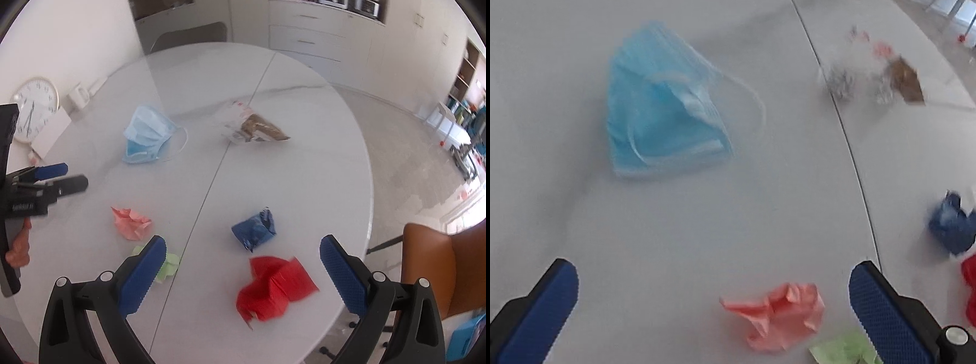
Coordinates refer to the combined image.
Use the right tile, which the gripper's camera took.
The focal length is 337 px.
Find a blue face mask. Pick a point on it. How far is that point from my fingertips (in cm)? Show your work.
Where the fingertips would meet: pixel (709, 264), depth ≈ 13.1 cm
Blue face mask: pixel (659, 109), depth ≈ 20.8 cm
Forward = object depth − fingertip depth = 20.8 − 13.1 = 7.7 cm
Right of the fingertips ≈ -3.1 cm
Down from the fingertips ≈ -7.7 cm
Distance = √(forward² + right² + down²) = √(7.7² + (-3.1)² + (-7.7)²) = 11.3 cm
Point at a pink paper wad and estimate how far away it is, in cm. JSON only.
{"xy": [777, 314], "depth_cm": 18.0}
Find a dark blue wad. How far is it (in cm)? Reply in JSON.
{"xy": [954, 224], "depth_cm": 20.9}
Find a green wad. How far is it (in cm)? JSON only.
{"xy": [850, 358], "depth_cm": 18.1}
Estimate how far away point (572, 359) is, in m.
0.17
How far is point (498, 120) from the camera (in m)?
0.23
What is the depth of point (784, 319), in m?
0.18
